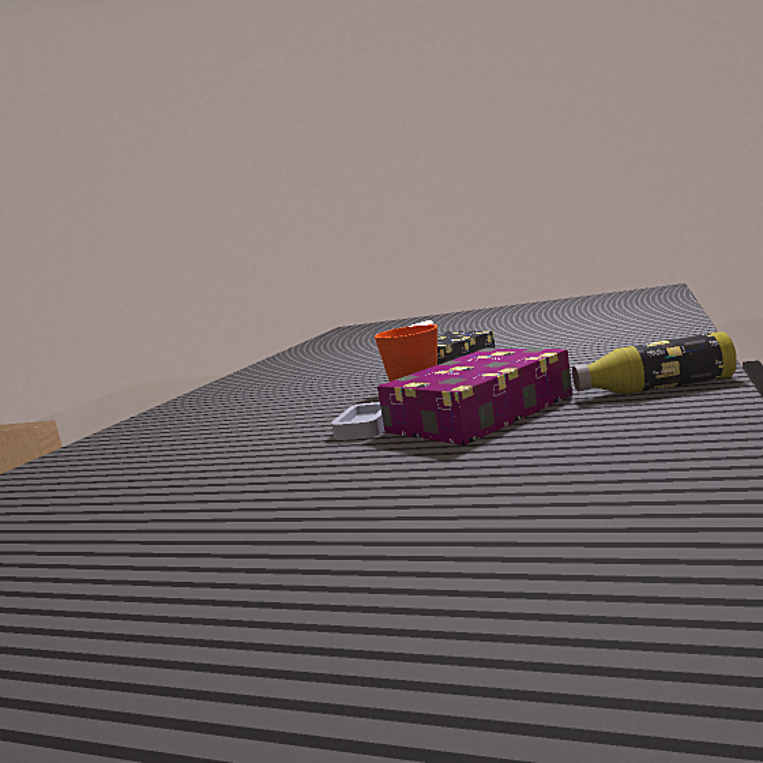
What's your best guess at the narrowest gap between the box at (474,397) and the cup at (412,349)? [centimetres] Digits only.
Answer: 6.8
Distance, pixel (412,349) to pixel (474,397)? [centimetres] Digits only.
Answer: 22.9
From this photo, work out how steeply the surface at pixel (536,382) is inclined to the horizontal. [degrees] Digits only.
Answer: 90
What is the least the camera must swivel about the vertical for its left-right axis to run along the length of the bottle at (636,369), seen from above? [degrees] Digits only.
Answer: 0
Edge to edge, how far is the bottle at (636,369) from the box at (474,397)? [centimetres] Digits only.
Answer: 1.0
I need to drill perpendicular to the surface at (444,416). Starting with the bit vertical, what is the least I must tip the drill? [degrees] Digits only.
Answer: 90
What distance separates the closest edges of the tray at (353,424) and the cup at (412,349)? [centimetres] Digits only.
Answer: 8.1
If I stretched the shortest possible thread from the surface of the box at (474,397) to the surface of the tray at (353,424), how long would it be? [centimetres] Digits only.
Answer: 0.5
